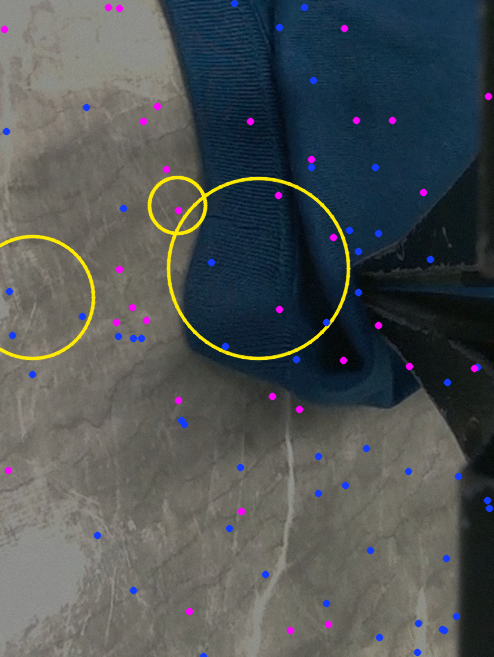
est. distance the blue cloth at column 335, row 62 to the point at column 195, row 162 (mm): 49
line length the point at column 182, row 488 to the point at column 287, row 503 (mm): 25
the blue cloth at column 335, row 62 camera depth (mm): 151
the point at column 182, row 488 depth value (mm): 128
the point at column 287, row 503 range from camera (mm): 137
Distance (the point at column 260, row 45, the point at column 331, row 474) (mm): 106
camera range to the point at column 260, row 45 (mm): 145
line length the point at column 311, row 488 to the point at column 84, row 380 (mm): 56
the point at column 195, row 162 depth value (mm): 139
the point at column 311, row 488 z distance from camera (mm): 140
